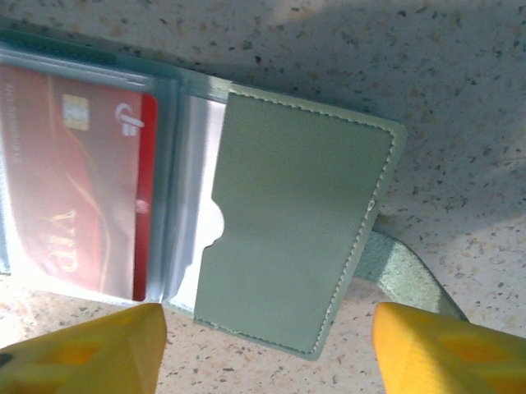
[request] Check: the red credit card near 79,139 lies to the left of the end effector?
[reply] Yes
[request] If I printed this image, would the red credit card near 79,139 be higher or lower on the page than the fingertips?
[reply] Higher
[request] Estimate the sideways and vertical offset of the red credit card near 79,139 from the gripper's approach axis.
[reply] Left by 6.6 cm; up by 4.2 cm
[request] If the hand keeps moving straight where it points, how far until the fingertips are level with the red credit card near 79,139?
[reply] 4.1 cm
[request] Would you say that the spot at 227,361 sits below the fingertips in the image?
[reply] Yes
